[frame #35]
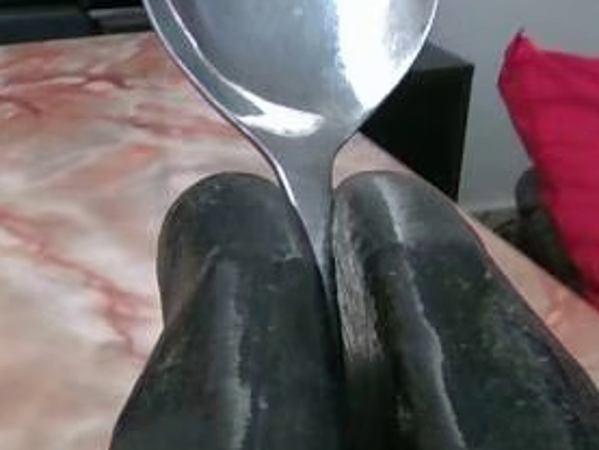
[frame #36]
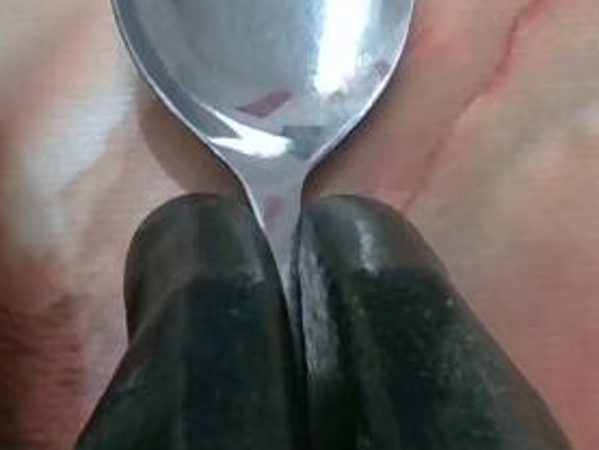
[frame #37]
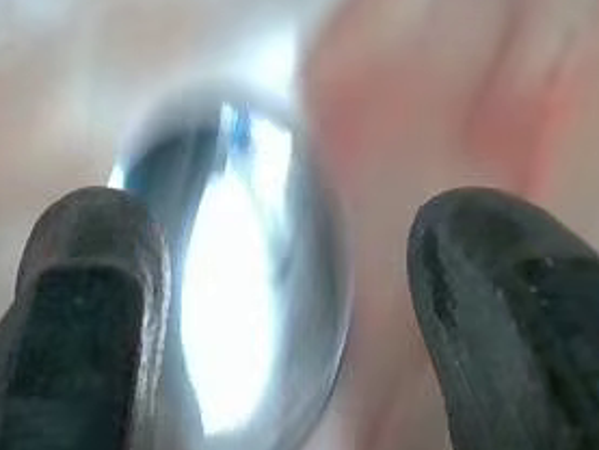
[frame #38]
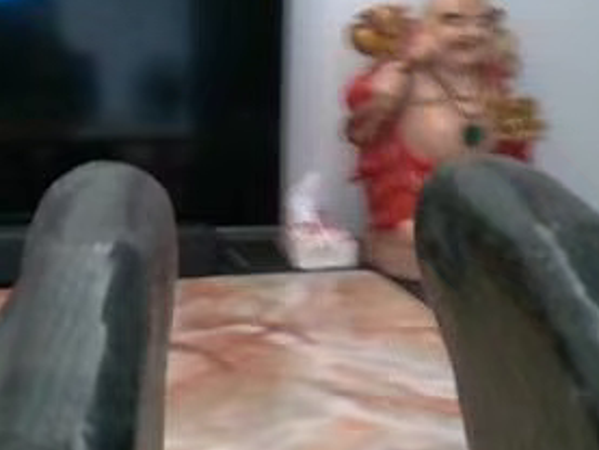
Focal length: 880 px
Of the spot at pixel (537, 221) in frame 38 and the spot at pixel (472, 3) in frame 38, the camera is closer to the spot at pixel (537, 221) in frame 38.
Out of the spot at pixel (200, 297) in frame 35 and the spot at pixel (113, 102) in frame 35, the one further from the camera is the spot at pixel (113, 102) in frame 35.
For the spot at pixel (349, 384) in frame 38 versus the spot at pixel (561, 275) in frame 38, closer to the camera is the spot at pixel (561, 275) in frame 38.
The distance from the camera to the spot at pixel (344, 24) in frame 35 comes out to 4.4 inches.
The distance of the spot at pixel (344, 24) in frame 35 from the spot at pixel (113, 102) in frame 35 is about 21.4 inches.
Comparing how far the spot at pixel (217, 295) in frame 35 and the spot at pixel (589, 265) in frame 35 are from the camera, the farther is the spot at pixel (589, 265) in frame 35.
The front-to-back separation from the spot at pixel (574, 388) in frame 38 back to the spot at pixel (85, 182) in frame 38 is 0.8 inches.
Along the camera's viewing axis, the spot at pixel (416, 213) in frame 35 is 3.4 inches out.
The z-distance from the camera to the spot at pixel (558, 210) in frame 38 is 3.3 inches.
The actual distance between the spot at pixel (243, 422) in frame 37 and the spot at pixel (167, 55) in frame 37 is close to 3.3 inches.
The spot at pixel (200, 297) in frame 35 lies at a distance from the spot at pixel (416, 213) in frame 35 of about 0.9 inches.
